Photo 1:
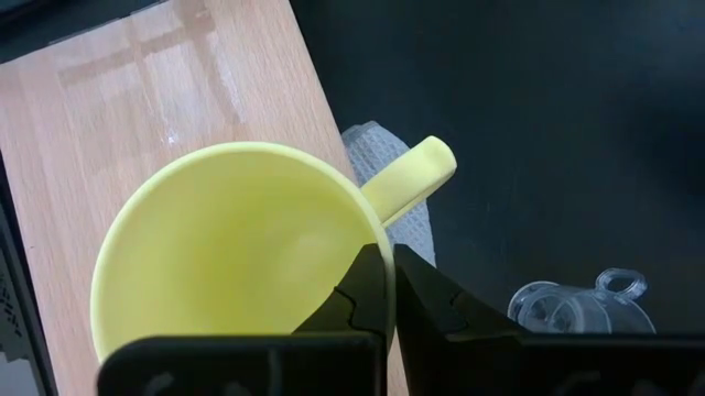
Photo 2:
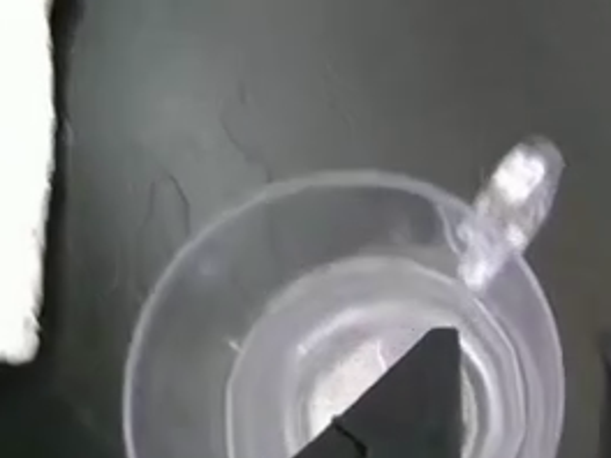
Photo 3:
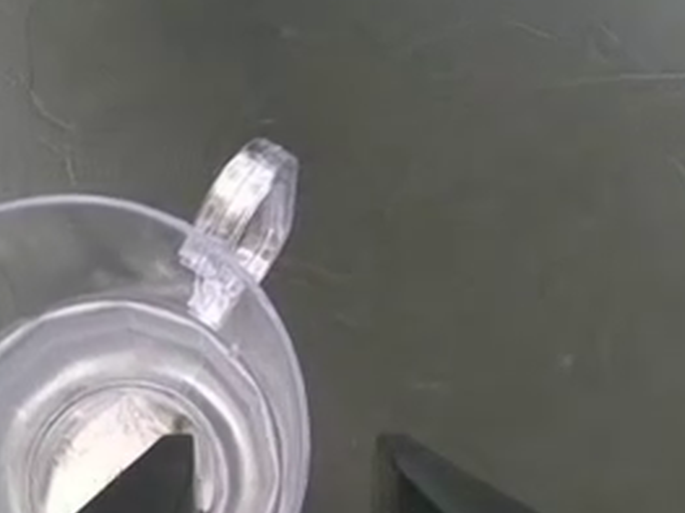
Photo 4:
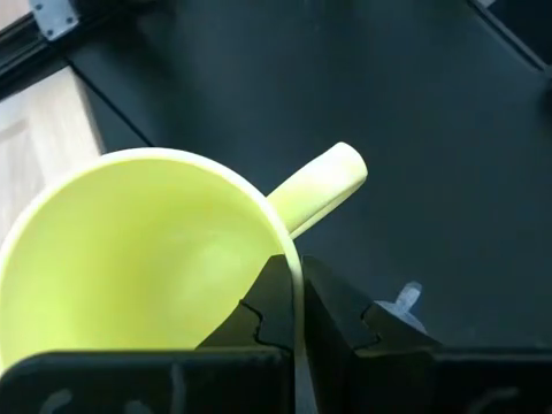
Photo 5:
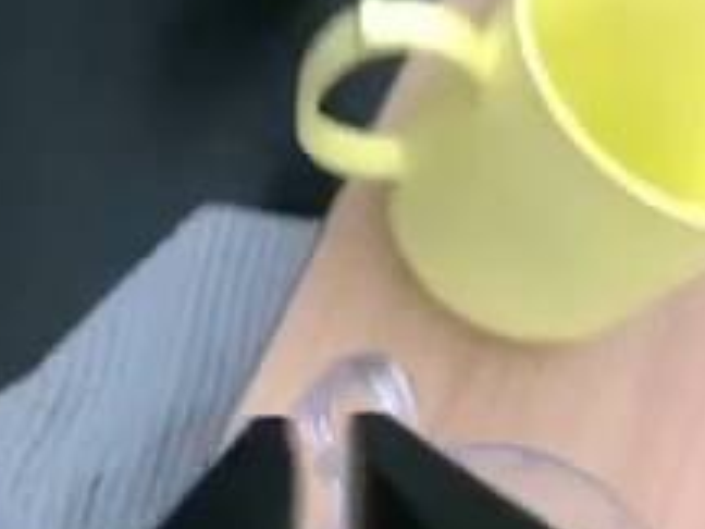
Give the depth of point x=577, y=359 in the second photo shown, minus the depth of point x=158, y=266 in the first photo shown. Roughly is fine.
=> 6 cm
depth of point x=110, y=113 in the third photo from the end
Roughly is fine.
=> about 22 cm
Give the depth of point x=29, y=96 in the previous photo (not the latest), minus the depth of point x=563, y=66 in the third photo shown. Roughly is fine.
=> 7 cm
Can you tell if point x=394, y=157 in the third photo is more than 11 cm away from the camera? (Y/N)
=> Y
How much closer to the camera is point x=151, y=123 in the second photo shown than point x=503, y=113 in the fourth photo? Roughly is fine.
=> 14 cm
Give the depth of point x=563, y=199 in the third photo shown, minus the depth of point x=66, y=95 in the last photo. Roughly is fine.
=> -23 cm
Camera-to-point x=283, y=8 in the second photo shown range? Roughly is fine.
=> about 24 cm
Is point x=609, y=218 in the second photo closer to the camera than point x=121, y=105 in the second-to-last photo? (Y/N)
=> Y
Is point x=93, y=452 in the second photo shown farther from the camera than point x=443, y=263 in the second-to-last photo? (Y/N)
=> N
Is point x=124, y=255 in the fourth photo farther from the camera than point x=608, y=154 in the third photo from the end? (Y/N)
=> N
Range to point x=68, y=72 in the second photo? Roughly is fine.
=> about 25 cm
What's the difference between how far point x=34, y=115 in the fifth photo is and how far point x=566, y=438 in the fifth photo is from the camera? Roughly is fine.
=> about 13 cm
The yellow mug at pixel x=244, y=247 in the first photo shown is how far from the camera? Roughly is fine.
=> about 14 cm
